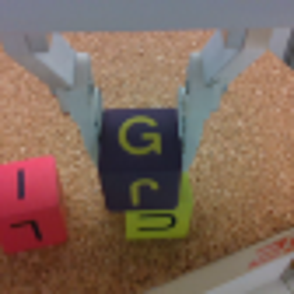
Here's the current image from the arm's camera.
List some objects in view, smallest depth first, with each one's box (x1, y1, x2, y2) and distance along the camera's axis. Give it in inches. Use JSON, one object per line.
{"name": "red cube", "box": [0, 158, 66, 252], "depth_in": 7.3}
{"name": "yellow-green cube", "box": [126, 172, 192, 238], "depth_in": 7.7}
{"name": "white box", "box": [147, 228, 294, 294], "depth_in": 10.4}

